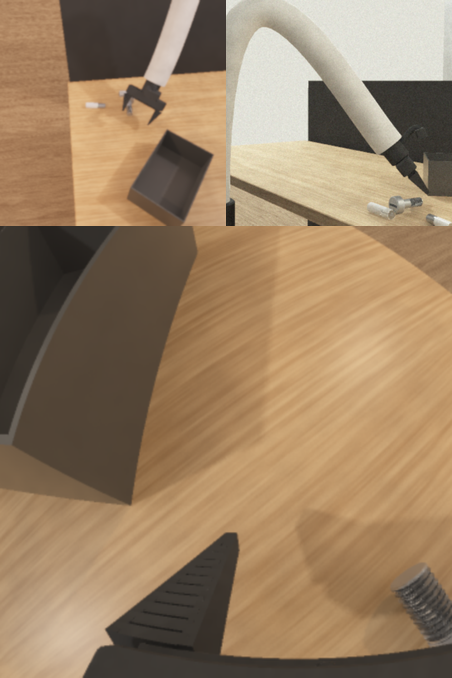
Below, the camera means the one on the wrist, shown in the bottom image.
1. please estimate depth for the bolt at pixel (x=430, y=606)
3.8 in
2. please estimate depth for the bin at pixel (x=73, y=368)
4.2 in
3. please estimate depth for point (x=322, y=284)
7.7 in
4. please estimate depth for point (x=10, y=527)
6.6 in
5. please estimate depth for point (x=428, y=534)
5.1 in
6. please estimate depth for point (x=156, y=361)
7.2 in
